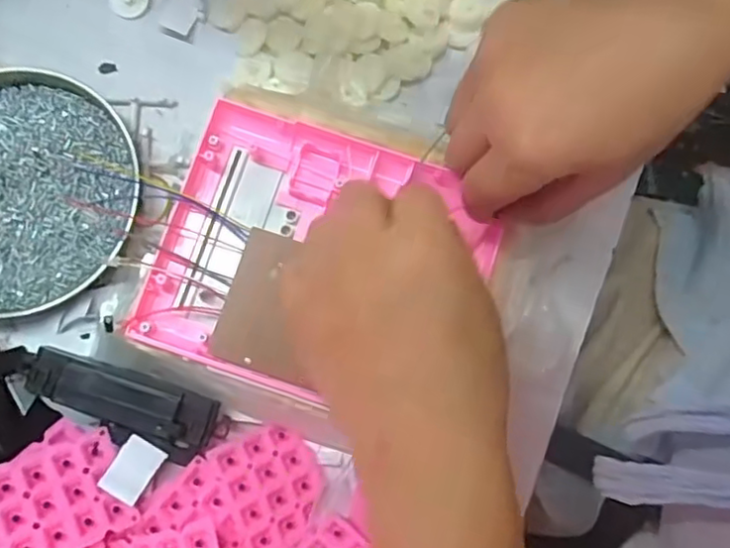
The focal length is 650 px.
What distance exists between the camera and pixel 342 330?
9.36 inches

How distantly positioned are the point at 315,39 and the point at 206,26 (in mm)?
67

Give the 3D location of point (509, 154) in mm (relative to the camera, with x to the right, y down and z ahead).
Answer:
(54, -45, 246)

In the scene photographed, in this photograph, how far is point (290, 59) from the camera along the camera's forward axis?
14.85 inches

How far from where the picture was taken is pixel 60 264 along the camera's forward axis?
340mm

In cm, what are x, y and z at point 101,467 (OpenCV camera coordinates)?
(-13.2, 9.6, 31.8)

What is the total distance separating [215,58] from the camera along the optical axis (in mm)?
379

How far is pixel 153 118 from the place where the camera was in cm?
37.1

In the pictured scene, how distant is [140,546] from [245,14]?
30.0 centimetres

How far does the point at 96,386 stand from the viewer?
0.310 m

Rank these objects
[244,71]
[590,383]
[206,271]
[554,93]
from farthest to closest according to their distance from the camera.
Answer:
[590,383]
[244,71]
[206,271]
[554,93]

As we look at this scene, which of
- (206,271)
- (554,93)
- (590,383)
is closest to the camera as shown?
(554,93)

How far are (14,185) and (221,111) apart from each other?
12.3 centimetres

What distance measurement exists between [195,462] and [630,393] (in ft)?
0.883

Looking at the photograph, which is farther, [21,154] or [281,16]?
[281,16]

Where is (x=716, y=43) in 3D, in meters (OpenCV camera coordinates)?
(0.129, -0.085, 0.245)

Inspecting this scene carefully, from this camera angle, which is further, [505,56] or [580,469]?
[580,469]

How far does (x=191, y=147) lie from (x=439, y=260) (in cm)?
19.7

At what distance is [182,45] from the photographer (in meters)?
0.379

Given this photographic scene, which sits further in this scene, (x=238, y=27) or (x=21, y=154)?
(x=238, y=27)

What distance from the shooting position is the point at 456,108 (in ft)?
0.954

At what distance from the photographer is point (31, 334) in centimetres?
34.5

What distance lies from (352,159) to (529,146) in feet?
0.382
